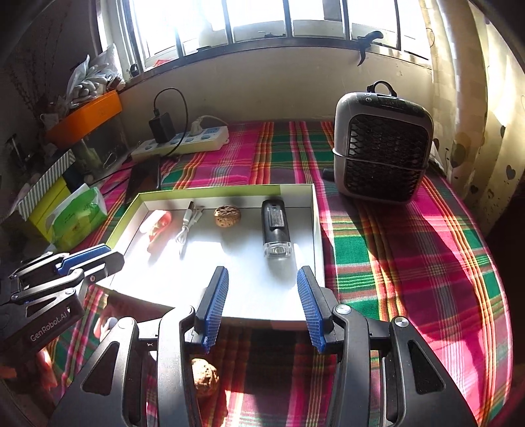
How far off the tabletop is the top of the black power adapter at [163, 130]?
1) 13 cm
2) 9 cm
2
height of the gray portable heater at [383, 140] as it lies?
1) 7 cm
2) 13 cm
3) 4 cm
2
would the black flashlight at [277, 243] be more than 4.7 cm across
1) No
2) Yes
1
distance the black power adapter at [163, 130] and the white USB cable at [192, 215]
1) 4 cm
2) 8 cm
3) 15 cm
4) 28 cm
4
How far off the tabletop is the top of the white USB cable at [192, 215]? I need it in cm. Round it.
2 cm
